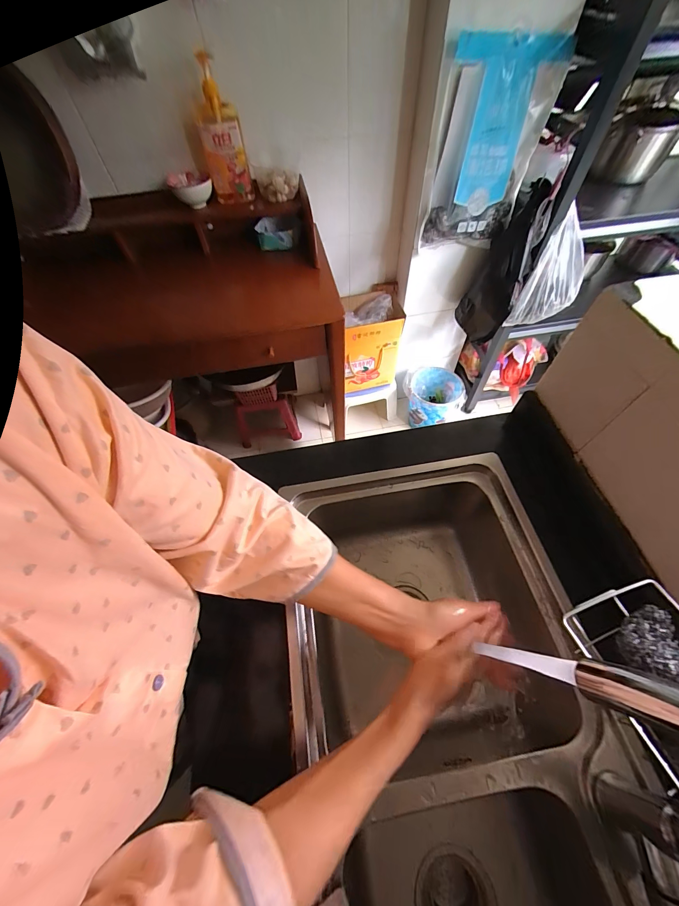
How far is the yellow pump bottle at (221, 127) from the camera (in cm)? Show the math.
Endpoints: (200, 49), (235, 203)
Real span ≈ 38.7 cm
Span in the image = √((235 − 200)² + (203 − 49)²) = 158 px
Focal length ≈ 320 px
Distance from the camera = focal length × real span ÷ span in the image = 320 × 38.7 ÷ 158 = 78.4 cm
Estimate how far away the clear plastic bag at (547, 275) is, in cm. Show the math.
Endpoints: (575, 203), (503, 325)
Real span ≈ 43.9 cm
Span in the image = √((575 − 503)² + (325 − 203)²) = 142 px
Distance from the camera = focal length × real span ÷ span in the image = 320 × 43.9 ÷ 142 = 98.9 cm
